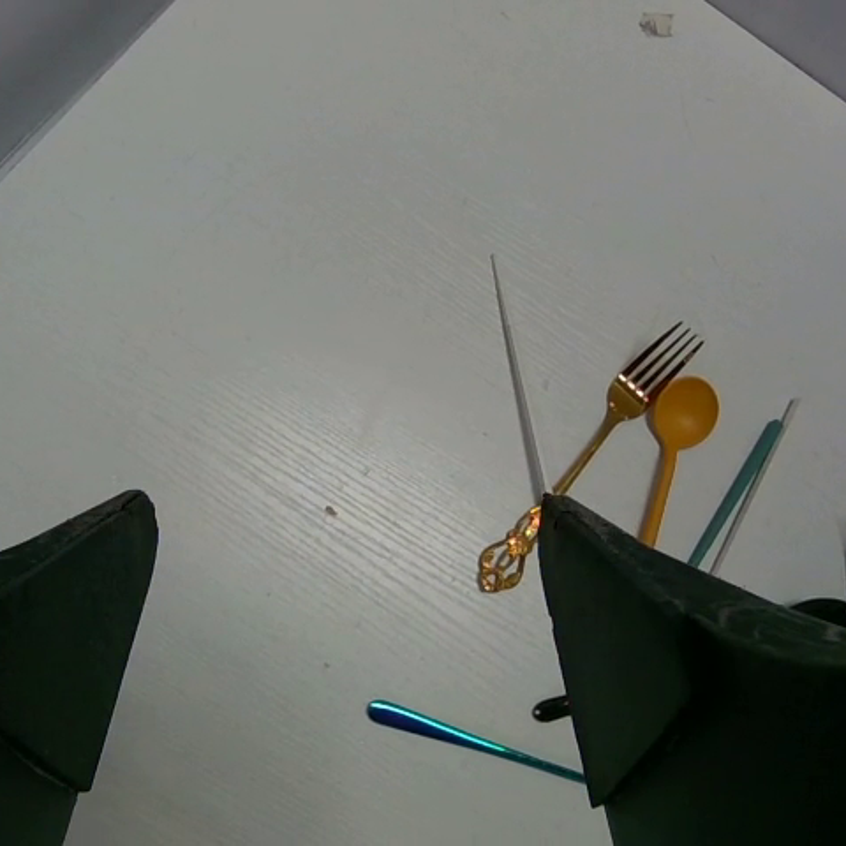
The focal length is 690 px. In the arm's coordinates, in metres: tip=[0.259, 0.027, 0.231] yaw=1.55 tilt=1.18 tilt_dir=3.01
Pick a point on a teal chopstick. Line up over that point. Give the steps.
Teal chopstick: pixel (772, 430)
Going straight down, the gripper lands at: (252, 576)
Gap right in the picture: about 0.328 m
Gap up in the picture: about 0.097 m
Picture right, in the arm's axes = (cos(yaw), sin(yaw)) = (cos(1.55), sin(1.55)) = (0.021, 1.000)
Picture up, in the arm's axes = (-sin(yaw), cos(yaw)) = (-1.000, 0.021)
Move = gap right * picture right + gap up * picture up = 0.328 * (0.021, 1.000) + 0.097 * (-1.000, 0.021) = (-0.090, 0.330) m
Target = tip + move = (0.259, 0.027) + (-0.090, 0.330) = (0.169, 0.357) m
Distance to move = sqrt((-0.090)^2 + 0.330^2) = 0.342 m
Lined up already (within 0.02 m)? 0.342 >= 0.02, so no
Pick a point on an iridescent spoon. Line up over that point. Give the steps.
Iridescent spoon: pixel (385, 712)
Going straight down, the gripper lands at: (252, 576)
Gap right in the picture: about 0.070 m
Gap up in the picture: about -0.068 m
Picture right, in the arm's axes = (cos(yaw), sin(yaw)) = (cos(1.55), sin(1.55)) = (0.021, 1.000)
Picture up, in the arm's axes = (-sin(yaw), cos(yaw)) = (-1.000, 0.021)
Move = gap right * picture right + gap up * picture up = 0.070 * (0.021, 1.000) + (-0.068) * (-1.000, 0.021) = (0.069, 0.069) m
Target = tip + move = (0.259, 0.027) + (0.069, 0.069) = (0.328, 0.096) m
Distance to move = sqrt(0.069^2 + 0.069^2) = 0.098 m
Lined up already (within 0.02 m)? 0.098 >= 0.02, so no
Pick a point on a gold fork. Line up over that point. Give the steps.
Gold fork: pixel (654, 369)
Going straight down, the gripper lands at: (252, 576)
Gap right in the picture: about 0.242 m
Gap up in the picture: about 0.131 m
Picture right, in the arm's axes = (cos(yaw), sin(yaw)) = (cos(1.55), sin(1.55)) = (0.021, 1.000)
Picture up, in the arm's axes = (-sin(yaw), cos(yaw)) = (-1.000, 0.021)
Move = gap right * picture right + gap up * picture up = 0.242 * (0.021, 1.000) + 0.131 * (-1.000, 0.021) = (-0.126, 0.245) m
Target = tip + move = (0.259, 0.027) + (-0.126, 0.245) = (0.133, 0.272) m
Distance to move = sqrt((-0.126)^2 + 0.245^2) = 0.276 m
Lined up already (within 0.02 m)? 0.276 >= 0.02, so no
